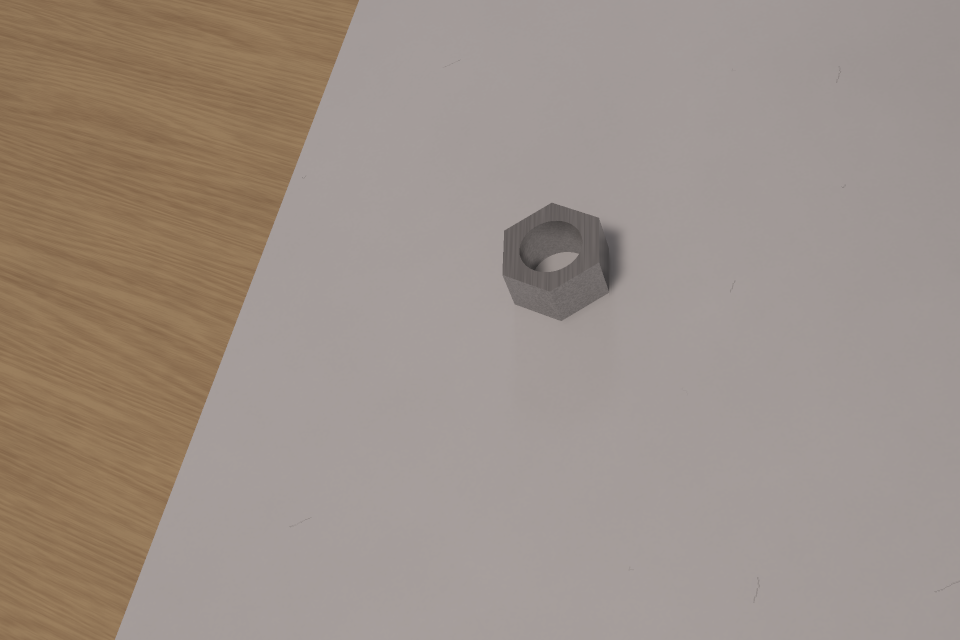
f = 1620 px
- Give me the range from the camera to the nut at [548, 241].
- The nut at [548, 241] sits about 13 inches away.
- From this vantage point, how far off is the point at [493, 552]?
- About 11 inches.
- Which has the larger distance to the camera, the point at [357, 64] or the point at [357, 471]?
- My answer is the point at [357, 64].
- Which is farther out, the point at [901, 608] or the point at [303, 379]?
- It's the point at [303, 379].
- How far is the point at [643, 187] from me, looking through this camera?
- I'd say 13 inches.
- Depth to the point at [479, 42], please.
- Its depth is about 15 inches.
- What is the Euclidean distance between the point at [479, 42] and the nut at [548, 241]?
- Around 3 inches, point to point.
